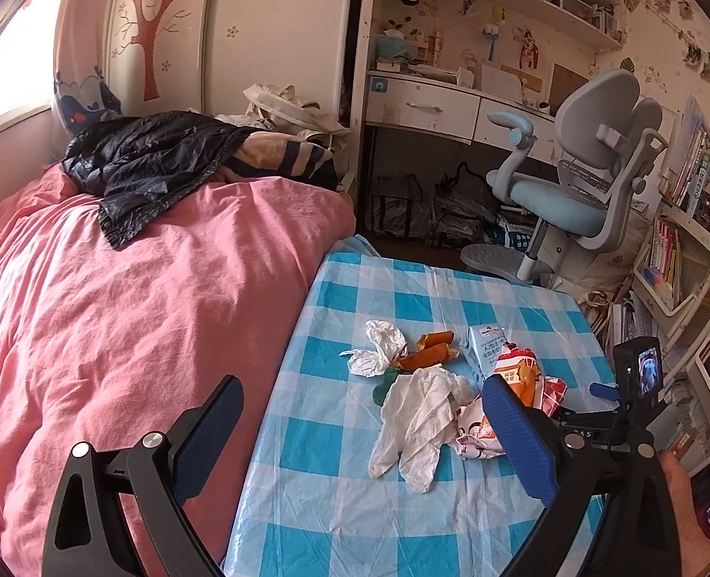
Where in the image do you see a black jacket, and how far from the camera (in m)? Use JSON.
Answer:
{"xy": [146, 160], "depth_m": 0.515}

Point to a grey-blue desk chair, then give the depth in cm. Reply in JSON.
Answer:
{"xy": [580, 189], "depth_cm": 58.4}

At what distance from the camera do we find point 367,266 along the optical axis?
488 millimetres

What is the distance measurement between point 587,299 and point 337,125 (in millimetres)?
1047

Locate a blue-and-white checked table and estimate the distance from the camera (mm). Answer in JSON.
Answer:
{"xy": [344, 506], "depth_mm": 205}

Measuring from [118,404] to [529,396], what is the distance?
1.292 feet

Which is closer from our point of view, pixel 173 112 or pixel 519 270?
pixel 173 112

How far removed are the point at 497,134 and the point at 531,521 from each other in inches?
45.82

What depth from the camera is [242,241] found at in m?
0.421

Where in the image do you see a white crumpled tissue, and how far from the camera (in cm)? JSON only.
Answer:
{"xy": [413, 422], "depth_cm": 26.0}

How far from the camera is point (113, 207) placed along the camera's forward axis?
0.393 metres

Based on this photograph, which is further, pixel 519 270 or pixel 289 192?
pixel 519 270

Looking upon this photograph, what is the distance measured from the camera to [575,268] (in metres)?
0.877

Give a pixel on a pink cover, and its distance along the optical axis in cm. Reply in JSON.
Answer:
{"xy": [122, 319], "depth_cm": 27.0}

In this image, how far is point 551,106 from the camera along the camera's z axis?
1153 millimetres

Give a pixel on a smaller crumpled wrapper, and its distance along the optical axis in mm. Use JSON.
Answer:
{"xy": [380, 347], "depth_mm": 341}

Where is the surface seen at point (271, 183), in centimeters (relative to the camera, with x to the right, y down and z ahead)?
(-16.5, -20.6, 54.4)

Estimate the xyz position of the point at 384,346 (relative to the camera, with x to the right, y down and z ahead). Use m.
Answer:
(0.036, 0.070, 0.352)

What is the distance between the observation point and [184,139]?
0.573 m

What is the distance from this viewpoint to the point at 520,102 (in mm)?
1148

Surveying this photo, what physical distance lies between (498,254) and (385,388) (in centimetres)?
101.6

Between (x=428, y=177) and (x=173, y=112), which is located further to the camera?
(x=428, y=177)

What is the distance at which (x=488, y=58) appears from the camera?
1077mm
